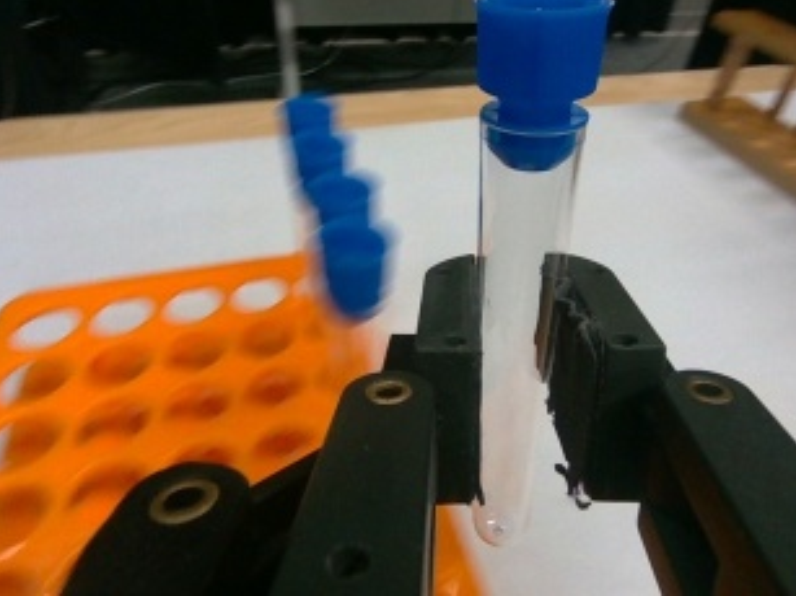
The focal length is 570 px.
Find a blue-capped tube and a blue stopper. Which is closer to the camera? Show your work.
Blue-capped tube: at (540, 22), depth ≈ 5.6 cm
Blue stopper: at (353, 239), depth ≈ 11.8 cm
Comparison: 5.6 < 11.8
Closer to the camera: blue-capped tube
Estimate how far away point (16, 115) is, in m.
1.185
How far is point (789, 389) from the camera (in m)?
0.262
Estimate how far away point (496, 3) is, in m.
0.060
